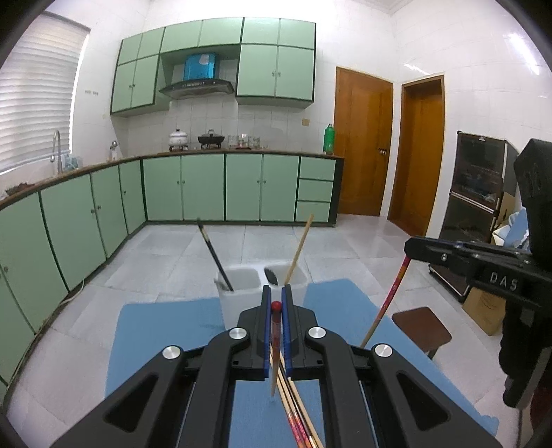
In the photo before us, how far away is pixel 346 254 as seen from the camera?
1767mm

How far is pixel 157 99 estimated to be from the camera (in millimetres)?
1797

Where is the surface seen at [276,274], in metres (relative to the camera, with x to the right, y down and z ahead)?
(0.002, 0.090, 0.378)

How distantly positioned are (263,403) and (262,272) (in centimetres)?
22.0

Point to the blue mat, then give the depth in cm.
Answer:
[163,333], 33.7 cm

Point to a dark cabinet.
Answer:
(478, 194)

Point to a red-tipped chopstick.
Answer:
(275, 343)

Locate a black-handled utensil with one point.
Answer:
(215, 256)

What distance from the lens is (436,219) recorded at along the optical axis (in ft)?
5.909

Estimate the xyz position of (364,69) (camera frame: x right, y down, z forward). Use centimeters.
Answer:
(116.3, -206.2, 210.6)

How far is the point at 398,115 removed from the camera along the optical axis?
2279 millimetres

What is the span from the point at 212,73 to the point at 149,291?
218.0cm

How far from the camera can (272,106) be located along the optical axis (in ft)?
7.471

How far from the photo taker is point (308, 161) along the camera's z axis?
2.041 meters

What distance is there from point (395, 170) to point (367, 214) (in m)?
0.757

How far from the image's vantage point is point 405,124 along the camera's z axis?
2253 mm

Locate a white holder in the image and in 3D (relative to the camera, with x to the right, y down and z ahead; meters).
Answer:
[236,294], at (-0.059, 0.105, 0.304)

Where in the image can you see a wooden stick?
(299,249)

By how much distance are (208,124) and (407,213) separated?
2771 millimetres

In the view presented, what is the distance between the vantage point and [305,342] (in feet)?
0.245

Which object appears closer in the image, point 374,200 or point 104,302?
point 104,302

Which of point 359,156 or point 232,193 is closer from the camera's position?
point 232,193

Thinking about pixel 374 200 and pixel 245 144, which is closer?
pixel 245 144
